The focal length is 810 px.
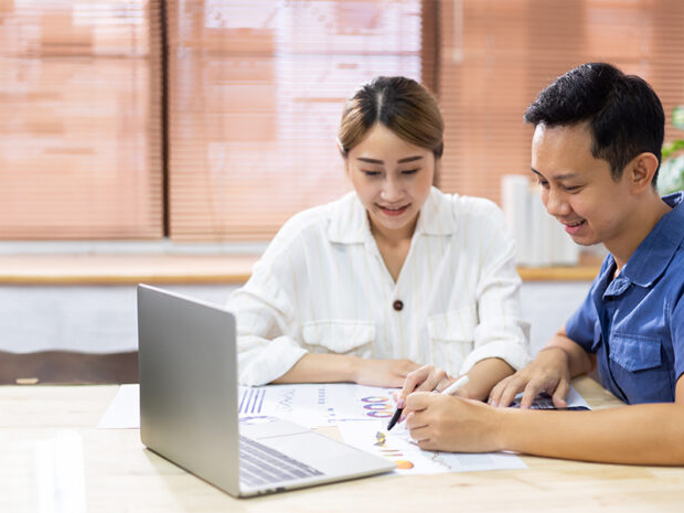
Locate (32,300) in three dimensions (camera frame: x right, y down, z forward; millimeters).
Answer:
(-991, 141, 2648)

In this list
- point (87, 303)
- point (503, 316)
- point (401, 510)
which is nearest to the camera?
point (401, 510)

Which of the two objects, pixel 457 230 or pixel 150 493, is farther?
pixel 457 230

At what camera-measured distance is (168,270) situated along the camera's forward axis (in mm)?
2659

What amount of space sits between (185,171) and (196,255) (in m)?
0.31

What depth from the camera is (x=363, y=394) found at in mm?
1481

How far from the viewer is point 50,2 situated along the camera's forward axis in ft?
9.63

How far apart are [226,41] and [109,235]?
83cm

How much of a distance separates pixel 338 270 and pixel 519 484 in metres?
0.90

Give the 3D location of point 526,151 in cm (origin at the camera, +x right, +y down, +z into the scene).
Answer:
(70, -40, 305)

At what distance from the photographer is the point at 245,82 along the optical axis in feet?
9.80

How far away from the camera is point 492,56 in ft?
9.85

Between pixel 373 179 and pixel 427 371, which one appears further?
pixel 373 179

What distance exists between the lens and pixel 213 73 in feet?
9.75

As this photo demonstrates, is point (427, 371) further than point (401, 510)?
Yes

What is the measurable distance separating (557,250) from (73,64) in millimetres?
1841

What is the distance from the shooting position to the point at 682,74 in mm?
3052

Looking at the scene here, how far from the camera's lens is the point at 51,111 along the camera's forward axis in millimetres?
2970

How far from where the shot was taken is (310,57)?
9.82 feet

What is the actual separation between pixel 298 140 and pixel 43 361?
1.46m

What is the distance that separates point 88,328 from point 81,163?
663mm

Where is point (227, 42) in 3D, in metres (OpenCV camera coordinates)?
(-0.41, -0.78, 2.97)

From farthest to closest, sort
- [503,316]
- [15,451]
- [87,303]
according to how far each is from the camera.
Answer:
[87,303], [503,316], [15,451]
